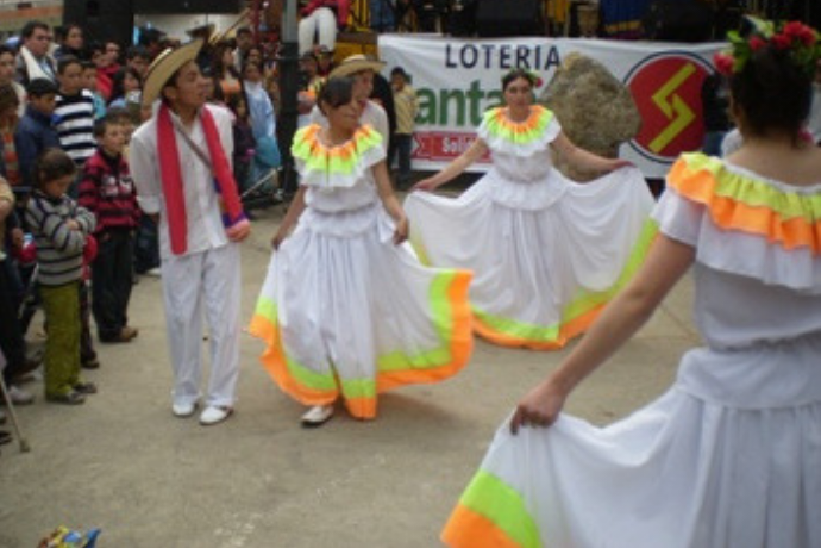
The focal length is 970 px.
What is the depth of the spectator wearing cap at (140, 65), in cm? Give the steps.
Edge pixels: (145, 48), (136, 74)
Physical size ≈ 29.4 cm
Apparent size = √((145 − 136)² + (74 − 48)²) = 28 px
Depth = focal length × physical size ÷ apparent size = 970 × 29.4 ÷ 28 = 1018.5 cm
